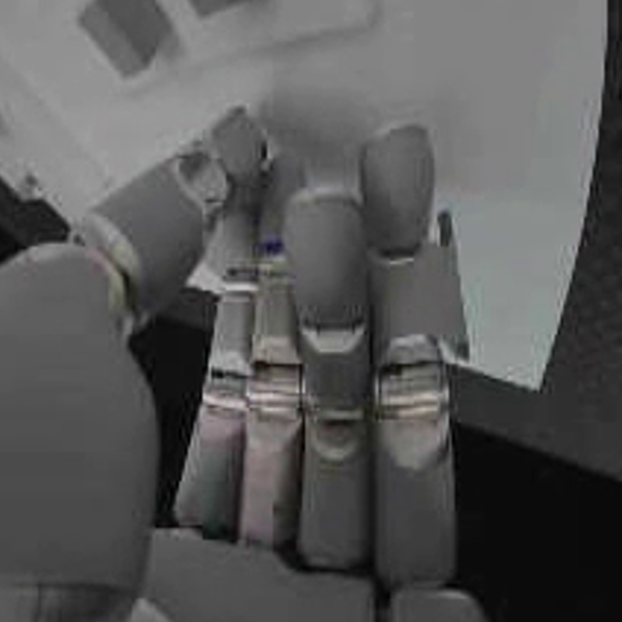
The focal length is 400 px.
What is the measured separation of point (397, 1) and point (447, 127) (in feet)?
0.11

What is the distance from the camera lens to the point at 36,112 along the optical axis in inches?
6.60

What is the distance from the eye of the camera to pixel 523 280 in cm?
14.7

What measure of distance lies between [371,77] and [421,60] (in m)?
0.01

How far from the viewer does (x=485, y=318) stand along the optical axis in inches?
6.96

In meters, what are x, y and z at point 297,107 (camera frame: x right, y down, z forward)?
(-0.002, -0.051, 0.121)

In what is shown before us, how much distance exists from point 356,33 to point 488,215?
6.4 centimetres

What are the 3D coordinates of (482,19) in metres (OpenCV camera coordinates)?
(0.043, -0.051, 0.082)

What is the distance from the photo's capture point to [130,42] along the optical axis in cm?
8.8

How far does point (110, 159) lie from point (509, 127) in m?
0.19

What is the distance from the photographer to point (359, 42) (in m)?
0.10

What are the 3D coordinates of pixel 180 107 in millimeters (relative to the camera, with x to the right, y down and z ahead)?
(-46, -63, 139)

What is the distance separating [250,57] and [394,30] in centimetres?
4.3

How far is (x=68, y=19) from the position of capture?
4.43 inches

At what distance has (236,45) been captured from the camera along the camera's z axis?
101mm

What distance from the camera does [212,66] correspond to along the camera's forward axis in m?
0.12

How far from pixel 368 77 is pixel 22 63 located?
0.540ft

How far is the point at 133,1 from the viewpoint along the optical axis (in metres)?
0.09
